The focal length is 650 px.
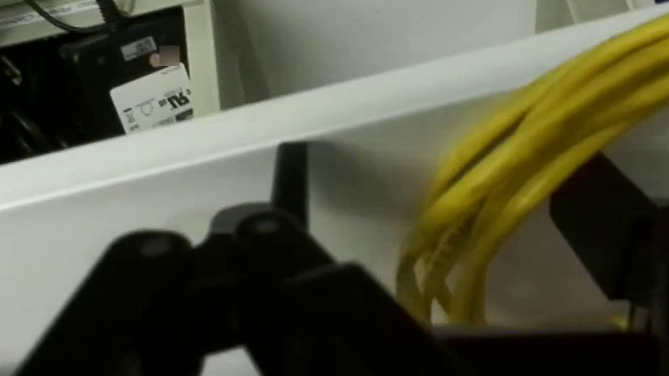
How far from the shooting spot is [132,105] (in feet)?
1.318

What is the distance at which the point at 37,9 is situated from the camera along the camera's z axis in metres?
0.423

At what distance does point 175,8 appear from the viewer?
41.5cm

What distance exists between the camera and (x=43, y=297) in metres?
0.203

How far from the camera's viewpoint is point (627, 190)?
13.7 centimetres

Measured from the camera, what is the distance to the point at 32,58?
42.7 centimetres

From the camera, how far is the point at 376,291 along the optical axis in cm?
9.6

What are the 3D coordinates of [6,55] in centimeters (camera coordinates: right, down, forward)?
(-21.6, -8.7, 42.3)

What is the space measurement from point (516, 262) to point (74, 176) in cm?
13.3

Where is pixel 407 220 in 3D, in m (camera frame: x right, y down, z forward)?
(0.021, 0.009, 0.185)

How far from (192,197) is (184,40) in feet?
0.863

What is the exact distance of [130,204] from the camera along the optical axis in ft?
0.573

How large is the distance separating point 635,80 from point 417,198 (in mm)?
64

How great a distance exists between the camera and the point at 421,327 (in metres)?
0.089

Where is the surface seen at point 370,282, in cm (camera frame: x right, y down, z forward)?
(0.5, 1.4, 9.9)

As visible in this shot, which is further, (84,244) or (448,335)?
(84,244)

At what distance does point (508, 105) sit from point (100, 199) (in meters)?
0.108

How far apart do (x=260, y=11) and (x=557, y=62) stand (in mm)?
407

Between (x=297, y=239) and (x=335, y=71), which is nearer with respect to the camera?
(x=297, y=239)

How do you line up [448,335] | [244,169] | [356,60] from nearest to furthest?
[448,335] < [244,169] < [356,60]

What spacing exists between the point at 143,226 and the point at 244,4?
37.8cm

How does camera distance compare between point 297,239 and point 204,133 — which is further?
point 204,133

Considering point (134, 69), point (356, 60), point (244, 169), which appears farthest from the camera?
point (356, 60)
